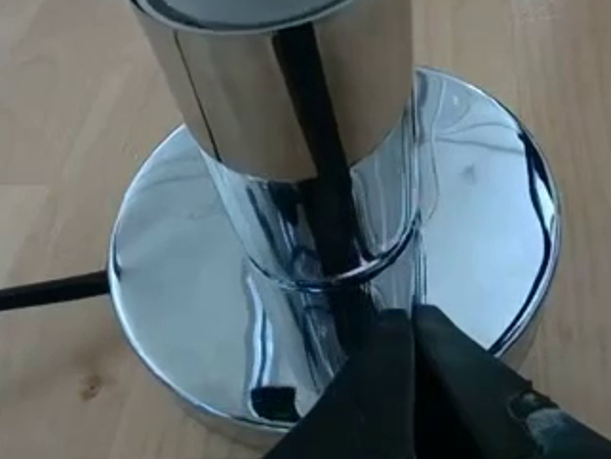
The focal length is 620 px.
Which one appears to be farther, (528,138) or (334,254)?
(528,138)

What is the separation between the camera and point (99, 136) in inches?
7.03

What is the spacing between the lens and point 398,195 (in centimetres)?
10.4

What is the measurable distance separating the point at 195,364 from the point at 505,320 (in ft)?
0.186

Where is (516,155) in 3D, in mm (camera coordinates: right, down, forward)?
(45, -16, 129)

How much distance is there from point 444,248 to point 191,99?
57 millimetres

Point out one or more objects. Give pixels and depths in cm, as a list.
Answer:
- round chrome base disc (493, 199): 12.2 cm

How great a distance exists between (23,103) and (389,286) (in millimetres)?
136

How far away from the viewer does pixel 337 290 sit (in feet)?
0.367

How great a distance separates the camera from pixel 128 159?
0.561ft

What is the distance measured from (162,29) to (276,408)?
64 millimetres

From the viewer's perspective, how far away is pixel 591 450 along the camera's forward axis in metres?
0.059

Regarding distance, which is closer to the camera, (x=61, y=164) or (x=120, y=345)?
(x=120, y=345)

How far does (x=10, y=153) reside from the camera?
0.180 m

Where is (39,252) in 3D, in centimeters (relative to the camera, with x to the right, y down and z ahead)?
(-6.5, 0.6, 15.6)

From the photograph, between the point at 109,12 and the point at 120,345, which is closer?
the point at 120,345

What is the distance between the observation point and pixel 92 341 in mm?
138

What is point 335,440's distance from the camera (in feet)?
0.203
